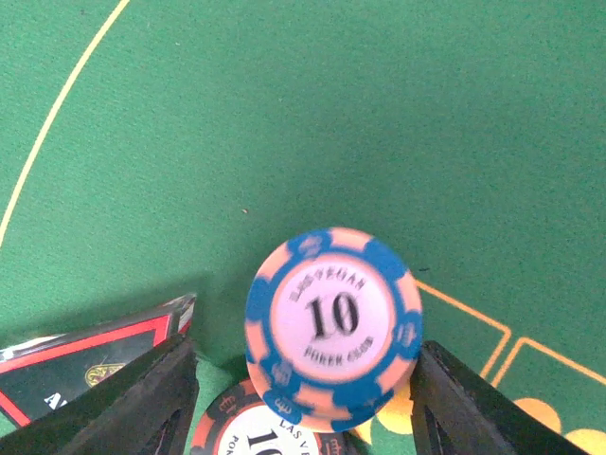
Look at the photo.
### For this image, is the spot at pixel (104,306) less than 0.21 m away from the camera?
Yes.

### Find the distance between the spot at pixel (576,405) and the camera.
0.09 m.

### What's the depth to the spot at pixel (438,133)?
0.09 m.

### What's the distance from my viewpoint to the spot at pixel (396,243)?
0.09 m.

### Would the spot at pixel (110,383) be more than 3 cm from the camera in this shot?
Yes.

